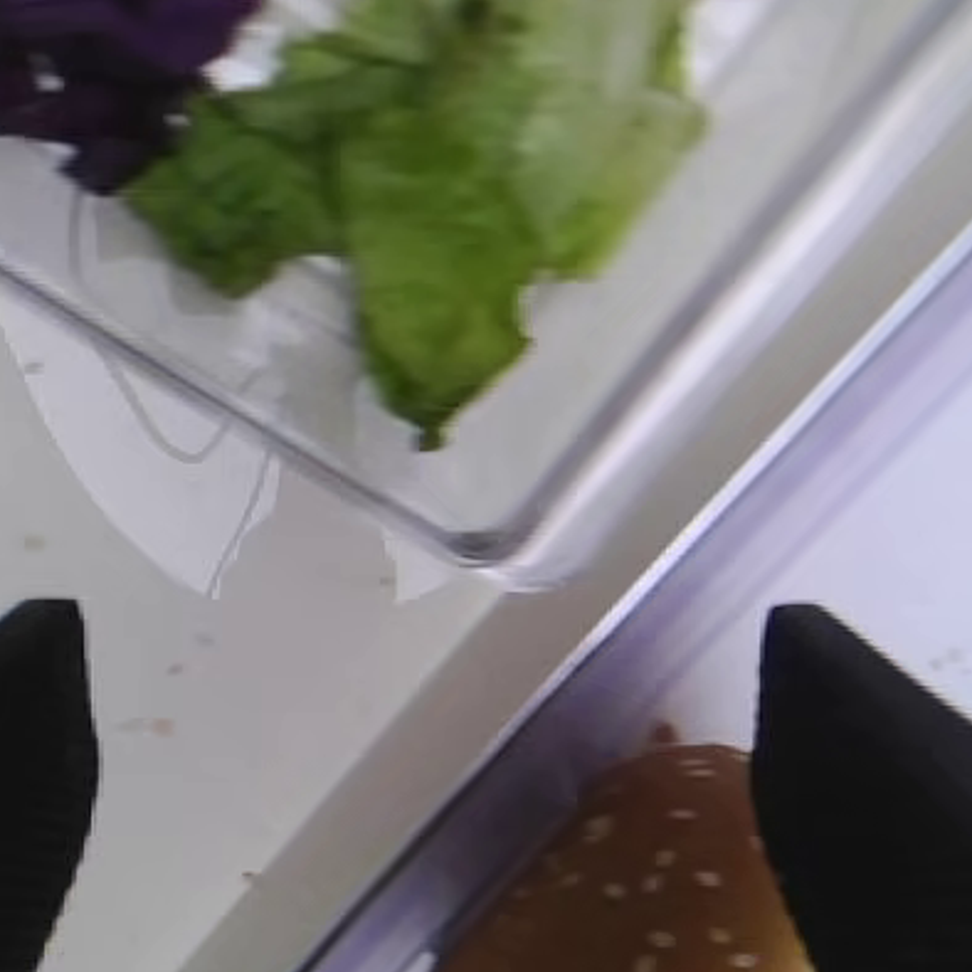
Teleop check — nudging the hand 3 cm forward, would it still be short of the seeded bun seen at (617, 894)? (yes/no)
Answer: yes
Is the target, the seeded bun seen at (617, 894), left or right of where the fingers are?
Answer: right
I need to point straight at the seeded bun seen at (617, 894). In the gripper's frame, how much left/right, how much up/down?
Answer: right by 3.0 cm; down by 7.1 cm
